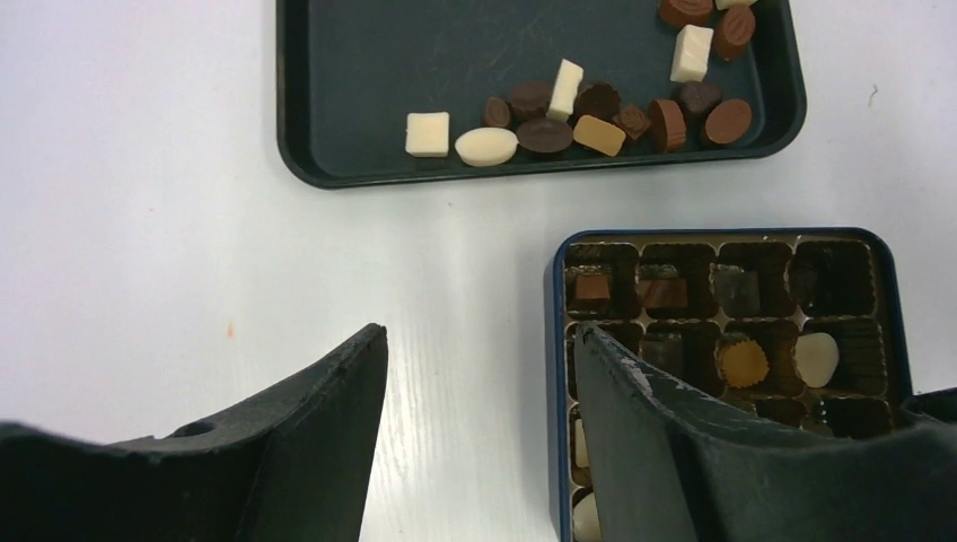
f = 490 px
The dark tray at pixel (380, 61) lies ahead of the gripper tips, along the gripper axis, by 254 mm.
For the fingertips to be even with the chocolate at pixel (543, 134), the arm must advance 188 mm.
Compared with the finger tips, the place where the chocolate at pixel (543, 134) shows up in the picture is higher.
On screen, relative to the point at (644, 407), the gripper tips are higher.
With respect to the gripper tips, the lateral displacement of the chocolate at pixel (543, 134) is 40 mm to the right.
